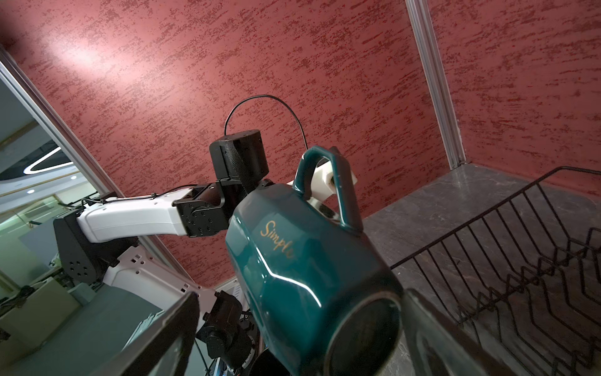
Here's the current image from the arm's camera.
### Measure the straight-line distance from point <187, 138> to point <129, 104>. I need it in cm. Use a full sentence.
The distance from point <187, 138> to point <129, 104> is 17.2 cm.

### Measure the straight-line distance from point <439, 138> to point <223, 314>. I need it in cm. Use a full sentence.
The distance from point <439, 138> to point <223, 314> is 78.2 cm.

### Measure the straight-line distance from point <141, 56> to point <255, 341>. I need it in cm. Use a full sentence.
The distance from point <141, 56> to point <255, 341> is 73.7 cm.

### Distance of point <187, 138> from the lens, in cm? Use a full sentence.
Point <187, 138> has a depth from the camera of 63.6 cm.

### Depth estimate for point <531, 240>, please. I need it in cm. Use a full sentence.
Point <531, 240> appears at a camera distance of 37.0 cm.

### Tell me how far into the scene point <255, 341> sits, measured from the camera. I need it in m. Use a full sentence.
The camera sees point <255, 341> at a depth of 0.479 m.

